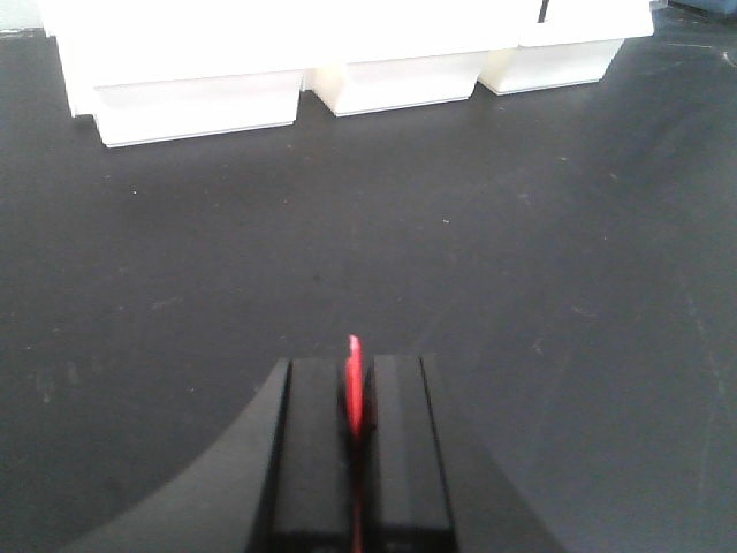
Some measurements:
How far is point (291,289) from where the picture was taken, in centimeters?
Approx. 29 cm.
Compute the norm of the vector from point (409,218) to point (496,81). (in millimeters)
Approx. 211 mm.
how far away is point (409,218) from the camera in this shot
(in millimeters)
Approx. 345 mm.
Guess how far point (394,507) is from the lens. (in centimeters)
Approx. 7 cm.
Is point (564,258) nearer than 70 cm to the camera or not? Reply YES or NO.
YES.
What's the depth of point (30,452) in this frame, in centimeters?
Approx. 21 cm.
